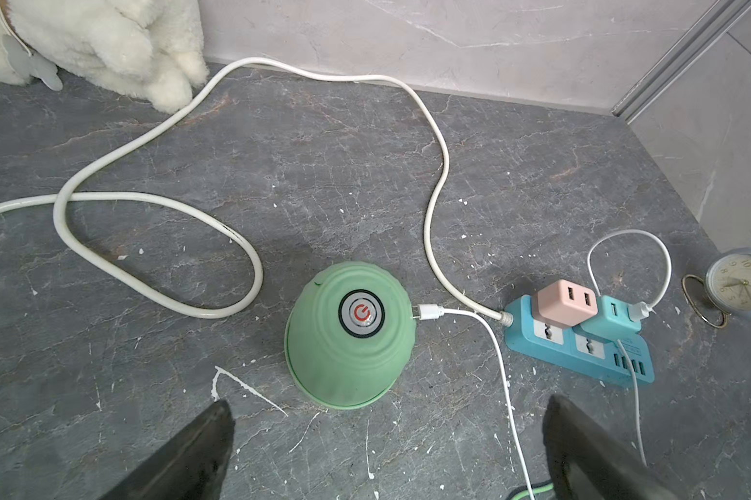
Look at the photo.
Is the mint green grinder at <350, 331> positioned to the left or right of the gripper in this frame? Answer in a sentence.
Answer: To center on the mint green grinder at <350, 331>, the arm must translate left.
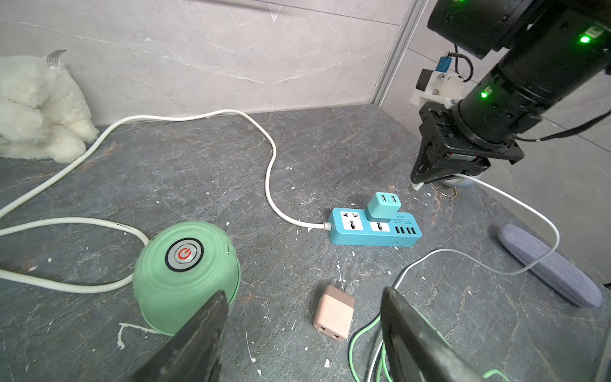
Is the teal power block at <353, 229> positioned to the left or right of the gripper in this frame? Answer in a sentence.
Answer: To center on the teal power block at <353, 229>, the arm must translate right.
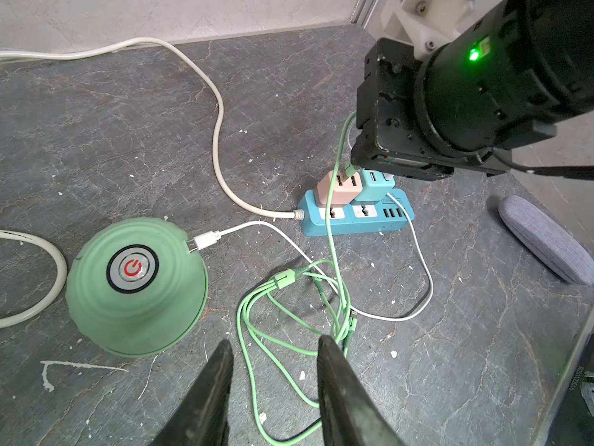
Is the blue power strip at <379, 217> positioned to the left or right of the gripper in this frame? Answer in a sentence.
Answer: To center on the blue power strip at <379, 217>, the arm must translate right.
